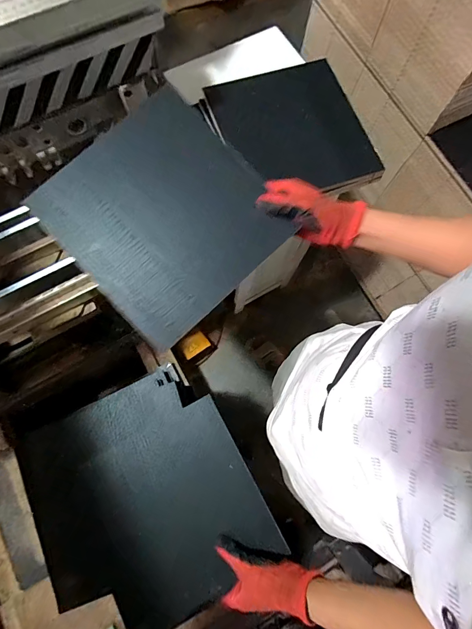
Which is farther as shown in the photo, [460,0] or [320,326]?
[320,326]

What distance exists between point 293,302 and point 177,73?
99.1 centimetres

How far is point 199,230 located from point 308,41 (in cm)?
95.9

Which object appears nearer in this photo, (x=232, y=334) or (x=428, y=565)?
(x=428, y=565)

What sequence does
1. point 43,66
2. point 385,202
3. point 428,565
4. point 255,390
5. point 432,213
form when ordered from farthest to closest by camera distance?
point 255,390, point 385,202, point 432,213, point 43,66, point 428,565

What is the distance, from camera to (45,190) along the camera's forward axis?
0.451m

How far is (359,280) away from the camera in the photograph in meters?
1.417

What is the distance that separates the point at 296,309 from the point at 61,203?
3.908ft

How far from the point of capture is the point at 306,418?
0.421 meters

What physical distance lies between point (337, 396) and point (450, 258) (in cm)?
24.3

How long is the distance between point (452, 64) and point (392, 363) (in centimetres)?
77.8

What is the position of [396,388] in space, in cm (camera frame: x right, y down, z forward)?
(13.5, 6.2, 28.1)

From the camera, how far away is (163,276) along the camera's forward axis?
0.465m

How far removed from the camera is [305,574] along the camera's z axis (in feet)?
1.560

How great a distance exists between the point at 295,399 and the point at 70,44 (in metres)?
0.564

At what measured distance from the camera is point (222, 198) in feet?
1.595

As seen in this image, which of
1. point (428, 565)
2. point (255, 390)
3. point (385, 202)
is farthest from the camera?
point (255, 390)

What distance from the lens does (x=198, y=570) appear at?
0.530 m

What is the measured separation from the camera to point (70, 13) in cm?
42.1

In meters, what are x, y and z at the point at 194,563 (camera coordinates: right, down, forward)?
(-0.066, 0.397, 0.534)

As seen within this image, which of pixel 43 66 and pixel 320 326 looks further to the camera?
pixel 320 326

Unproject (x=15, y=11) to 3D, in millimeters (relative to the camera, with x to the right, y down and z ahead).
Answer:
(-259, -355, 394)

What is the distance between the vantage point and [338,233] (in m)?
0.468
